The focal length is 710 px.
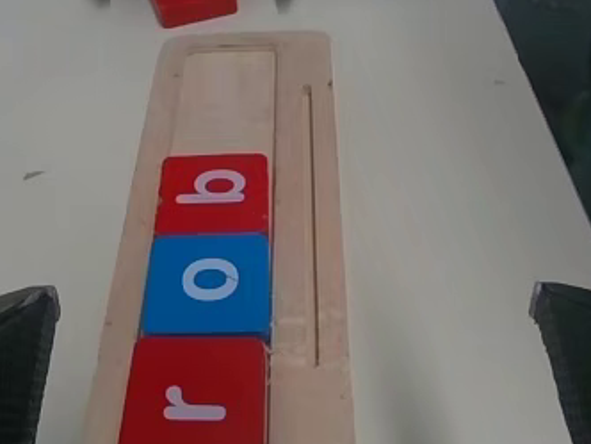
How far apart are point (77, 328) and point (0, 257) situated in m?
0.035

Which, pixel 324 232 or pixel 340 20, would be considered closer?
pixel 324 232

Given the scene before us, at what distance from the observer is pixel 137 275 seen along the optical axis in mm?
177

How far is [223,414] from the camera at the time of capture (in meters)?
0.146

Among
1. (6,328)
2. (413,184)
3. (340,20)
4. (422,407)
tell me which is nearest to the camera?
(6,328)

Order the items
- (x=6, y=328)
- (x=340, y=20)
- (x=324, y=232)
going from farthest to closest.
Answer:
(x=340, y=20) → (x=324, y=232) → (x=6, y=328)

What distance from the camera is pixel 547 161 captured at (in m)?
0.214

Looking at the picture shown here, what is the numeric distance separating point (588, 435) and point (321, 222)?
0.106 meters

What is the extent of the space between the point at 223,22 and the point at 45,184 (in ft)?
0.320

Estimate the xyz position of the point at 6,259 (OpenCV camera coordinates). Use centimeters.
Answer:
(-8.0, 1.0, 18.8)

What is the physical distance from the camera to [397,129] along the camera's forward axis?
22.3cm

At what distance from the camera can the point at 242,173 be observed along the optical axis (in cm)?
19.5

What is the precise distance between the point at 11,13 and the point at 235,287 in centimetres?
17.4

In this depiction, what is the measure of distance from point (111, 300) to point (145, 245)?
0.060ft

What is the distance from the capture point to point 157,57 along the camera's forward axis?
243mm

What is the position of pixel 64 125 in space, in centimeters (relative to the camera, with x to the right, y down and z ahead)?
(-7.5, -3.1, 22.6)

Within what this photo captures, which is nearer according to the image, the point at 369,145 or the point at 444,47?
the point at 369,145

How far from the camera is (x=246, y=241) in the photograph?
0.584ft

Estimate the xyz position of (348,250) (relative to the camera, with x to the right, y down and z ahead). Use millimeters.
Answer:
(14, 8, 190)

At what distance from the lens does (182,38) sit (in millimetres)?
249

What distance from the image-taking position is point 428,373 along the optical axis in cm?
16.5

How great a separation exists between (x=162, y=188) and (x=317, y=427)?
80 mm

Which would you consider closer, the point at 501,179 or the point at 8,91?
the point at 501,179
